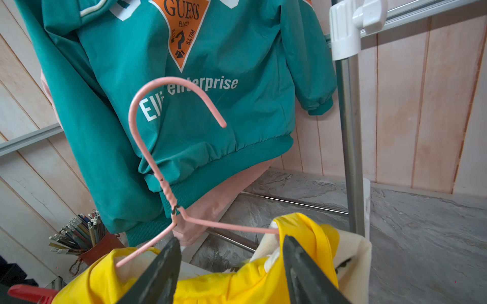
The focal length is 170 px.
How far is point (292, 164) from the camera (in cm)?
65.2
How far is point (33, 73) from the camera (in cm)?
53.2
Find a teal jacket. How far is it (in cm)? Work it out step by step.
Pixel: (249, 49)
Opposite edges: (63, 127), (320, 29)
Apparent span = √((320 - 63)² + (127 - 29)²) = 275 px
Real span ≈ 45.9 cm
Depth = focal length × real span / apparent span = 170 × 45.9 / 275 = 28.4 cm
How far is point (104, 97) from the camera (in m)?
0.223
